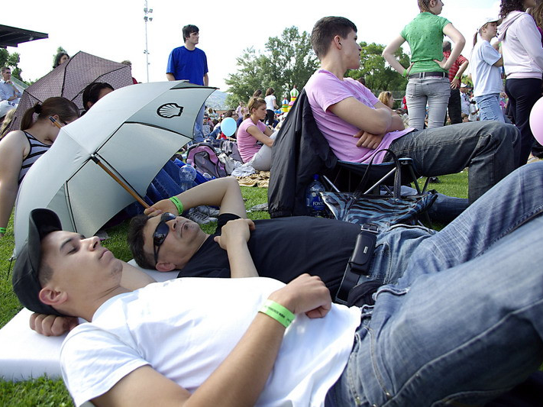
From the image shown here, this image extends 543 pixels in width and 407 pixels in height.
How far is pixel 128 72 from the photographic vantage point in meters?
6.02

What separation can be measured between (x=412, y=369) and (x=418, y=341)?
8cm

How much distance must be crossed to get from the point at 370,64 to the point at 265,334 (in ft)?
201

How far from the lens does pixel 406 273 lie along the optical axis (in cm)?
184

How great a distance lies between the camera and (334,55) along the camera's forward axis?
3.65 m

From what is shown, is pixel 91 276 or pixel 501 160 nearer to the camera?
pixel 91 276

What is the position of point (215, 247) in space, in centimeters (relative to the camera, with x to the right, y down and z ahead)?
(-33, 26, 231)

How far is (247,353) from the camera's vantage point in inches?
47.5

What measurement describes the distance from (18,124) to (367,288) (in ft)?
14.4

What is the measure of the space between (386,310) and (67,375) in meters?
1.10

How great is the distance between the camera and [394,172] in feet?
10.5

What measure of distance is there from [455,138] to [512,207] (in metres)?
1.58

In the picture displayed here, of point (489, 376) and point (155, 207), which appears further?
point (155, 207)

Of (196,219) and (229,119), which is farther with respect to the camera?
(229,119)

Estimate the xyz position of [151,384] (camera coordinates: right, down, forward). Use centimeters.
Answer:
(-36, 55, 118)

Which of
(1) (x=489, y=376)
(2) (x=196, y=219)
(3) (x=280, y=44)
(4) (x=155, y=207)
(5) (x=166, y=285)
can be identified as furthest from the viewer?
(3) (x=280, y=44)

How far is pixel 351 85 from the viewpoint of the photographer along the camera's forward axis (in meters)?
3.69

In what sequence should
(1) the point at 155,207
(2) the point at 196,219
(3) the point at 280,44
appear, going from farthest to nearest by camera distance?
(3) the point at 280,44, (2) the point at 196,219, (1) the point at 155,207

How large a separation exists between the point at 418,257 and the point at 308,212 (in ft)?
5.50

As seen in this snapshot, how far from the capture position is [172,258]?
239 centimetres

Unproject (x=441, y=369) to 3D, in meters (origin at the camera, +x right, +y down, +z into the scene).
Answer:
(0.47, 0.46, 1.08)

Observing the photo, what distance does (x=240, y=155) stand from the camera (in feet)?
29.3

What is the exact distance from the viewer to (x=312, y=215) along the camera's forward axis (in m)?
3.48
